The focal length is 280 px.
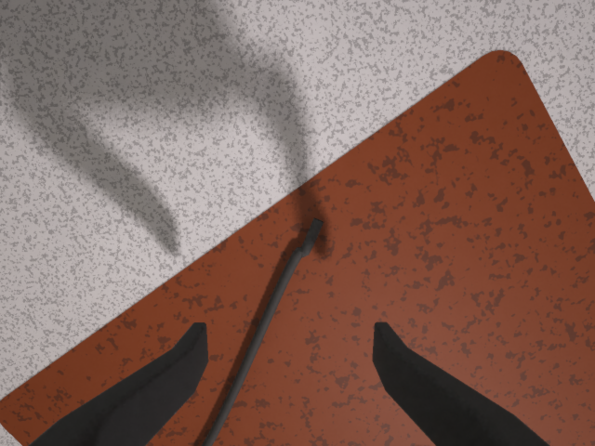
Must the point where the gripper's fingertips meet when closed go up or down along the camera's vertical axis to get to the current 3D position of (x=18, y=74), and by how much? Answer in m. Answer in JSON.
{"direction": "up", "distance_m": 0.120}

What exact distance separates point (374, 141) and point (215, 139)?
3.10 inches

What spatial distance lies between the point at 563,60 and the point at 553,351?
154 millimetres

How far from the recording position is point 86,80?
13.3cm

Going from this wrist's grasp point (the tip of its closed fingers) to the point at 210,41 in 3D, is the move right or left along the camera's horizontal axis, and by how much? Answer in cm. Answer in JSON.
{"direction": "left", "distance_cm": 3.8}

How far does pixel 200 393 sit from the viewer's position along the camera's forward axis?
6.32 inches

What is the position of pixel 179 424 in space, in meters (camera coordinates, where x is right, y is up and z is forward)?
(-0.069, -0.118, 0.164)

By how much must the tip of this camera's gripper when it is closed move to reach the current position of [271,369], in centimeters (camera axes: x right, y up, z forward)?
(-1.2, -3.3, 4.1)

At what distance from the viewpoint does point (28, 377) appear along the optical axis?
158 millimetres

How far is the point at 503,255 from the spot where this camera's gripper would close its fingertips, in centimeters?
12.2

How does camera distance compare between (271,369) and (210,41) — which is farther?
(271,369)

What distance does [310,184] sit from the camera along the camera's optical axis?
0.14 m

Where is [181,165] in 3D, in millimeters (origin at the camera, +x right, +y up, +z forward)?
(-58, 29, 140)

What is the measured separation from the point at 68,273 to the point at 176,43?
130 millimetres

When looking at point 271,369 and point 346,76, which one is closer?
point 346,76

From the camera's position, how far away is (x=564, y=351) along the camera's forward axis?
159 mm

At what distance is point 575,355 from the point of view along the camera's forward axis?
159mm

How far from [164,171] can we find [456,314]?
17.3cm

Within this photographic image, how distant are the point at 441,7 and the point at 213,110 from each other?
11.6cm

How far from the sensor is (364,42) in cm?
13.1

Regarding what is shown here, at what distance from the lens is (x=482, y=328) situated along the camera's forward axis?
0.16m

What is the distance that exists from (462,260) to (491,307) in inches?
1.28

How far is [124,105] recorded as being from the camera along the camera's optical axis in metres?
0.14

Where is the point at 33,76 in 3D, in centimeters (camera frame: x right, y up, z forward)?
(-12.5, 6.9, 13.2)
